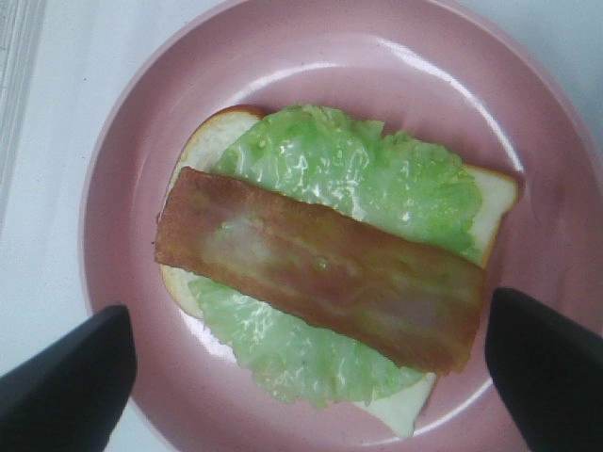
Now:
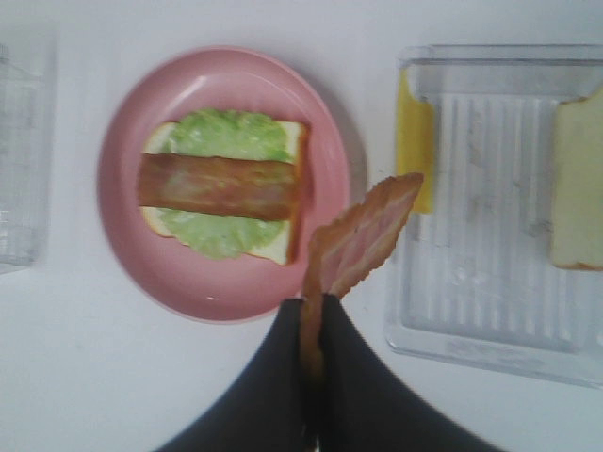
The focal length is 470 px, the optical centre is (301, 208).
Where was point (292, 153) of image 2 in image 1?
[482, 241]
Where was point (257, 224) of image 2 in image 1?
[376, 360]
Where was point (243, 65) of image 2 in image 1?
[413, 27]
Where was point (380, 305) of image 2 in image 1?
out of view
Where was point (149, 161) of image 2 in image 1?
[191, 184]
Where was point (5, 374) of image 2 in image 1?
out of view
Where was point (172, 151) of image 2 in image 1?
[239, 171]
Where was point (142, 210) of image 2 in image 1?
[162, 261]
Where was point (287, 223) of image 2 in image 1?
[434, 376]
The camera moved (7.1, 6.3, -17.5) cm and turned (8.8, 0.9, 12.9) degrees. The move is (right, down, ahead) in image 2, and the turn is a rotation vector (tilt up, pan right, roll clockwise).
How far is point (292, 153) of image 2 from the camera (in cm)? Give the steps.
Match in image 1: (482, 241)
Lens distortion: small
Without the rotation = (482, 241) rotated by (-8.8, -0.9, -12.9) degrees = (487, 273)
Shift in x = 487 - 292 = 195 px
Pixels from centre = 487 - 301 = 186 px
Depth = (focal length * move right - pixels from centre * move ahead) / shift = (470 * 7.1 - 186 * (-17.5)) / 195 = (3337 - (-3255)) / 195 = 6592 / 195 = 33.8 cm
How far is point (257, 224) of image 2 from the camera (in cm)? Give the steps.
Match in image 1: (376, 360)
Lens distortion: small
Without the rotation = (376, 360) rotated by (-8.8, -0.9, -12.9) degrees = (415, 422)
Shift in y = 422 - 224 = 198 px
Pixels from centre = 422 - 208 = 214 px
Depth = (focal length * move down - pixels from centre * move ahead) / shift = (470 * 6.3 - 214 * (-17.5)) / 198 = (2961 - (-3745)) / 198 = 6706 / 198 = 33.9 cm
